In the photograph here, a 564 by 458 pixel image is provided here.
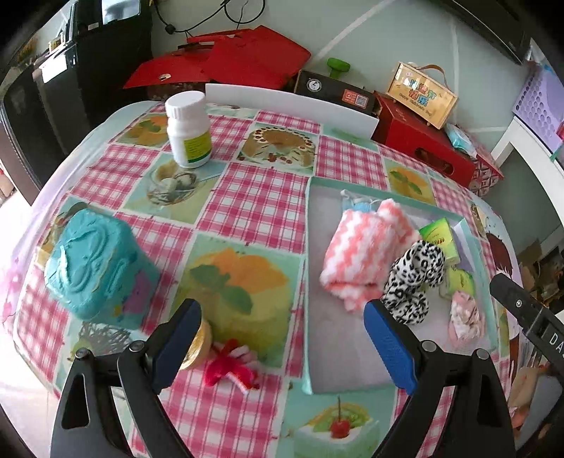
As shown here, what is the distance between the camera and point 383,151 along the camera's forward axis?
364 millimetres

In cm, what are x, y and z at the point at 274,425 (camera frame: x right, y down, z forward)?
(-0.6, 15.6, 13.5)

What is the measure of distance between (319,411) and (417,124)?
2.107ft

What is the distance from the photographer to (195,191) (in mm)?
253

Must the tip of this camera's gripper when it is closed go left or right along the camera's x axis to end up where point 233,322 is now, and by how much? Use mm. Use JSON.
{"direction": "left", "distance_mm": 42}

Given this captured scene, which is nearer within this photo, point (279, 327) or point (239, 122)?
point (279, 327)

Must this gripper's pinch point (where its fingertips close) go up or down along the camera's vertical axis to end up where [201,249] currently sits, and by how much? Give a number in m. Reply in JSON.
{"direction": "up", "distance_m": 0.027}

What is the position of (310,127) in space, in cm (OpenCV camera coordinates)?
(5.5, -21.5, 36.0)

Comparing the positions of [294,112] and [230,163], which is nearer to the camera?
[230,163]

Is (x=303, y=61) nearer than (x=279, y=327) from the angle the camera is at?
No

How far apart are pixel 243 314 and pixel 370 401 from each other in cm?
15.2

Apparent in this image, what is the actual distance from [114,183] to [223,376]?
0.289 m

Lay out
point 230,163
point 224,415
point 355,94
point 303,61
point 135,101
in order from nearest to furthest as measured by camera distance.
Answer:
point 224,415
point 230,163
point 355,94
point 303,61
point 135,101

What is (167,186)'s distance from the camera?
25.1 cm

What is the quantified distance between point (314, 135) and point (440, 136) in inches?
16.48

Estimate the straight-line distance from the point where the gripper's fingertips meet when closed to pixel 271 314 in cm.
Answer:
6.8

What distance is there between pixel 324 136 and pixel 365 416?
0.412 metres

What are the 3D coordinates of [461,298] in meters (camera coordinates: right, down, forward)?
(0.208, 0.065, 0.178)

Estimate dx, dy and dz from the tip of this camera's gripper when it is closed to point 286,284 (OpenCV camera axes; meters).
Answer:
(0.005, 0.006, 0.076)

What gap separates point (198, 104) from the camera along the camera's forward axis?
0.199m

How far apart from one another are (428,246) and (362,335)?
0.343ft

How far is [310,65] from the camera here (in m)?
0.527

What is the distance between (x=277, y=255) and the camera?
0.727 ft

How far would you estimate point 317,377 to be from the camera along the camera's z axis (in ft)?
0.531

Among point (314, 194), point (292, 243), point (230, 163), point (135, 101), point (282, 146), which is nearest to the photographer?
point (292, 243)

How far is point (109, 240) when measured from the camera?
11.4 cm

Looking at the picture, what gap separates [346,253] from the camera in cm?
17.9
